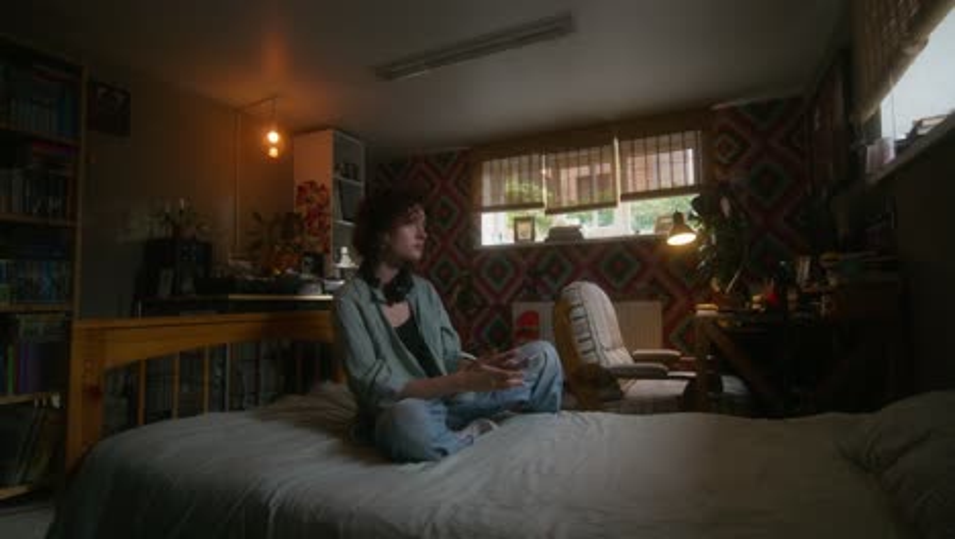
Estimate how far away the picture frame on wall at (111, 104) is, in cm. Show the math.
Opposite edges: (108, 82), (108, 134)
Actual size ~ 32.9 cm
Size in pixels = 134 - 82 = 52 px
Focal length ~ 510 px
Distance from the camera = focal length * actual size / size in pixels = 510 * 32.9 / 52 = 322.7 cm
